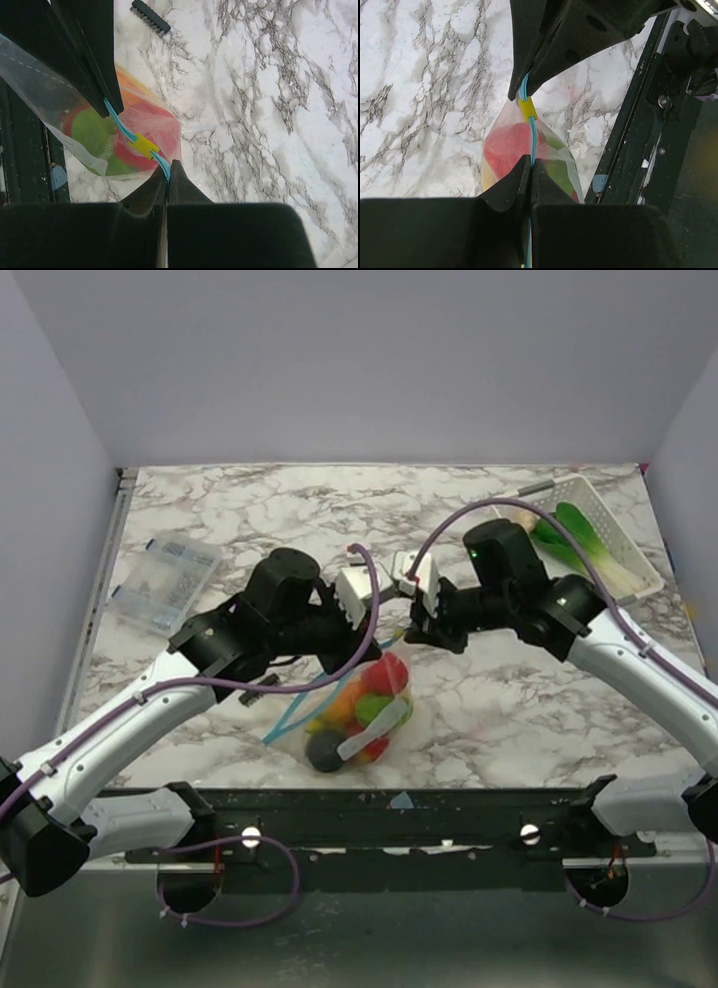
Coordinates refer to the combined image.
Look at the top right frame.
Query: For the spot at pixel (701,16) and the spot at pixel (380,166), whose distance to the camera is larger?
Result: spot at pixel (380,166)
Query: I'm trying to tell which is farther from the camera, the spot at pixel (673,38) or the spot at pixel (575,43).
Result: spot at pixel (673,38)
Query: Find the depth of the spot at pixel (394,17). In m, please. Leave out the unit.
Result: 0.379
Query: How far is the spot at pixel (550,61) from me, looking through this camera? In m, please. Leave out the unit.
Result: 0.111
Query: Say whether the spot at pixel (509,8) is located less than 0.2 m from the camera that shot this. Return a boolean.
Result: false
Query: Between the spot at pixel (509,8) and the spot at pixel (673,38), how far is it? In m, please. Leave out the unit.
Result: 0.344
